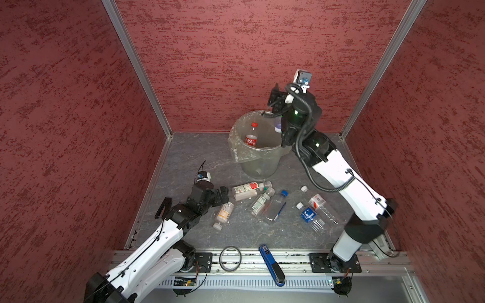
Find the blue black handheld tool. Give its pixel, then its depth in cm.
(277, 273), 71.7 cm
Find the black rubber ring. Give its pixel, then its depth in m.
(228, 247), 0.798 m
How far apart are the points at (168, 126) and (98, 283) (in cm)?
96.1
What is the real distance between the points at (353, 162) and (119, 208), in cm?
129.2
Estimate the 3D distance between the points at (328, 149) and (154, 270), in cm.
60.6
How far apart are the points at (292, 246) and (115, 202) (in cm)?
78.9
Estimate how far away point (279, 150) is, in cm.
89.5
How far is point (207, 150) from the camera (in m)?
1.15
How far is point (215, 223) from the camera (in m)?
0.82
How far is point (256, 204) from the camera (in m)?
0.86
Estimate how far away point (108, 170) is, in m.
0.74
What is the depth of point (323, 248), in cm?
79.9
